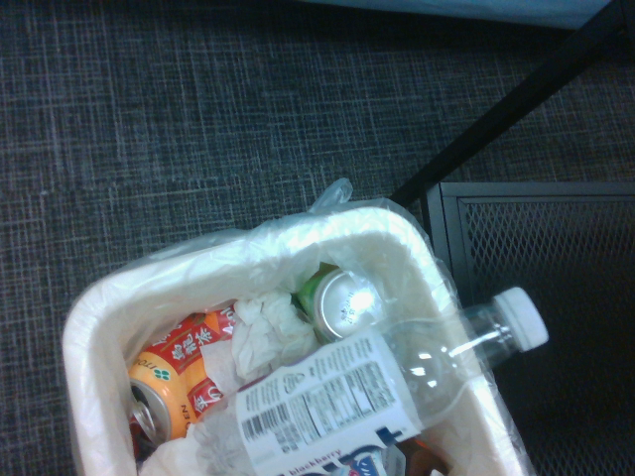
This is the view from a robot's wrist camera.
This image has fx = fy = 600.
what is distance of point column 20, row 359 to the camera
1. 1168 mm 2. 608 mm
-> 2.
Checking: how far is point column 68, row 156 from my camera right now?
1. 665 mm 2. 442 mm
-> 1.
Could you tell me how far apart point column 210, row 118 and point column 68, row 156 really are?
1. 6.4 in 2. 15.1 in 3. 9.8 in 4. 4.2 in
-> 1.
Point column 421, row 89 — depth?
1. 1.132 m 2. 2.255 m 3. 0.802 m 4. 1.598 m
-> 3.
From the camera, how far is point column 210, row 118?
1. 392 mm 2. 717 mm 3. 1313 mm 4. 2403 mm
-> 2.
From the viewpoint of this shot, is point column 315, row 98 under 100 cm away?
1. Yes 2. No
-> 1.
